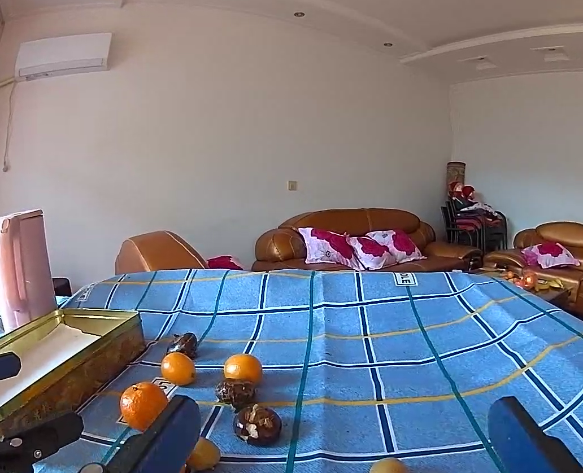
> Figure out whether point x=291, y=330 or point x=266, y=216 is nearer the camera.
point x=291, y=330
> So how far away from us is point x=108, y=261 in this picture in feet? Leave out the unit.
8.0
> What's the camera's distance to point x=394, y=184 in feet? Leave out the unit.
12.7
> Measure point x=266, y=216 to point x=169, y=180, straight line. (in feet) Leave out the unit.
3.0
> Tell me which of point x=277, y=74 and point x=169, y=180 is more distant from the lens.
point x=277, y=74
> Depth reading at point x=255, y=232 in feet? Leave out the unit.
10.1
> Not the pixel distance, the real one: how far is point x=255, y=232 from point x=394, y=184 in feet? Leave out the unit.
5.9
